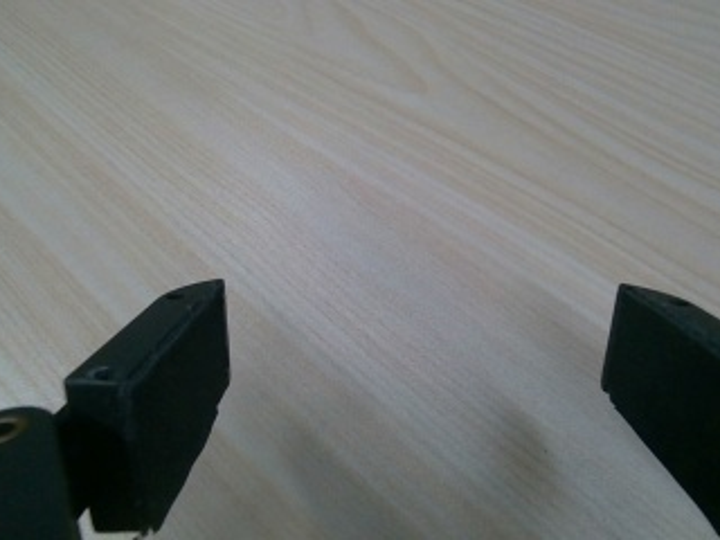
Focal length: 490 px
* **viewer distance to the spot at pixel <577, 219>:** 152mm.
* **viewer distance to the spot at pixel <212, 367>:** 87mm.
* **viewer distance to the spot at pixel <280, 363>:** 126mm.
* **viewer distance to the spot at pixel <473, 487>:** 111mm.
